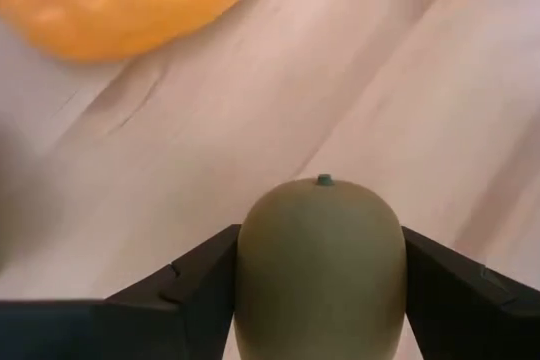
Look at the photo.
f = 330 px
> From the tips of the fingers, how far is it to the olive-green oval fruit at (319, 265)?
The distance separating the olive-green oval fruit at (319, 265) from the fingertips is 1.2 inches.
